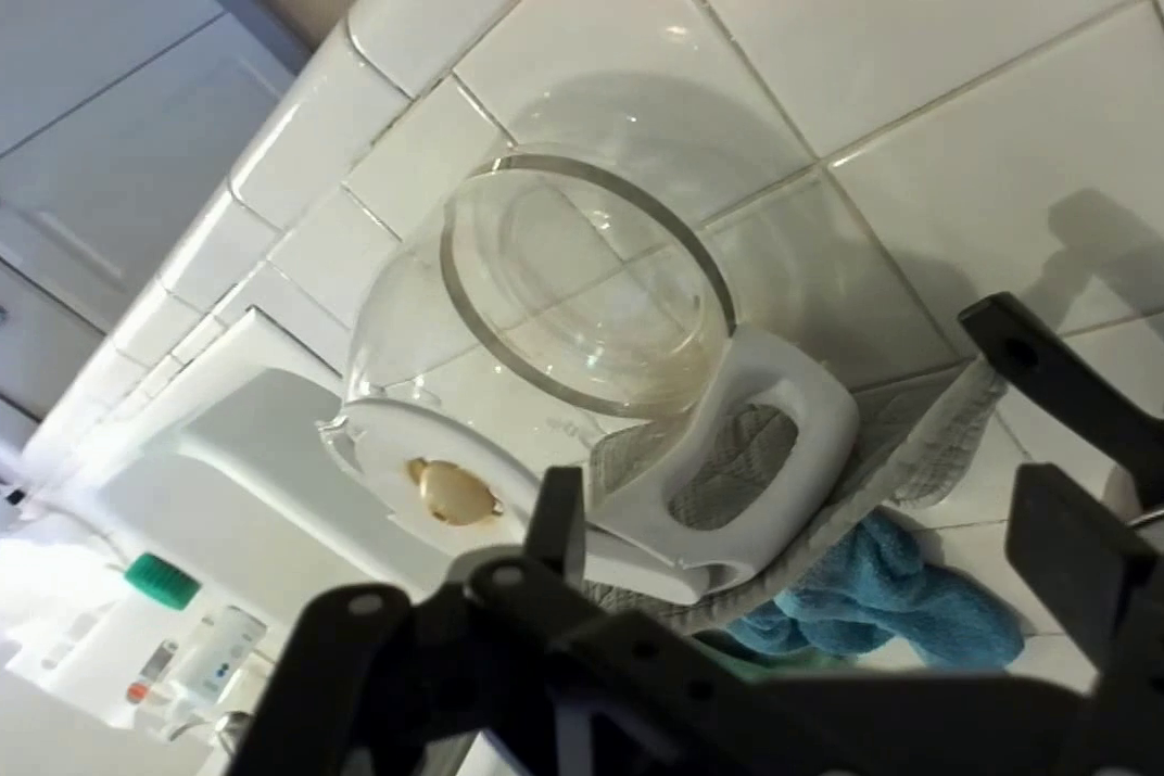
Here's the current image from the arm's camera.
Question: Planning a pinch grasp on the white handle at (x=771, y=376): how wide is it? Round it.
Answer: 2in

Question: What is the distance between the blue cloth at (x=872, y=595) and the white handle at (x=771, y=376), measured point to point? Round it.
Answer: 8in

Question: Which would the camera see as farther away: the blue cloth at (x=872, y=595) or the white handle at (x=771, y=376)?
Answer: the blue cloth

